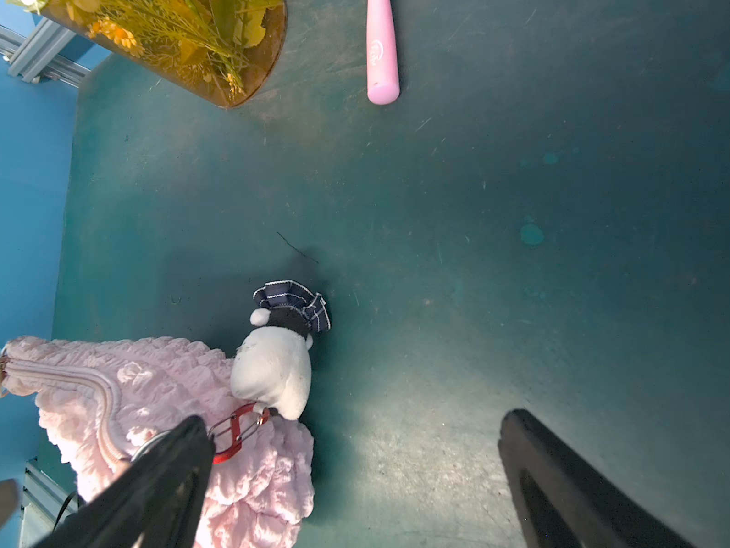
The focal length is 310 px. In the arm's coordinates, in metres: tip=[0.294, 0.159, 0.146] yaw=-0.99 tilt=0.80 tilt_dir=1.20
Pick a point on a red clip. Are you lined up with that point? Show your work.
Red clip: at (244, 410)
Spot straight below the gripper: (452, 368)
Gap right in the image ~ -0.118 m
Gap up in the image ~ -0.025 m
Image right, in the arm's axes = (cos(yaw), sin(yaw)) = (cos(-0.99), sin(-0.99)) = (0.549, -0.836)
Image up, in the arm's axes = (-sin(yaw), cos(yaw)) = (0.836, 0.549)
Move = gap right * image right + gap up * image up = -0.118 * (0.549, -0.836) + (-0.025) * (0.836, 0.549) = (-0.086, 0.085) m
Goal = tip + move = (0.294, 0.159) + (-0.086, 0.085) = (0.208, 0.244) m
Length of the move = sqrt((-0.086)**2 + 0.085**2) = 0.121 m
Lined up (within 0.02 m)? 0.121 >= 0.02, so no
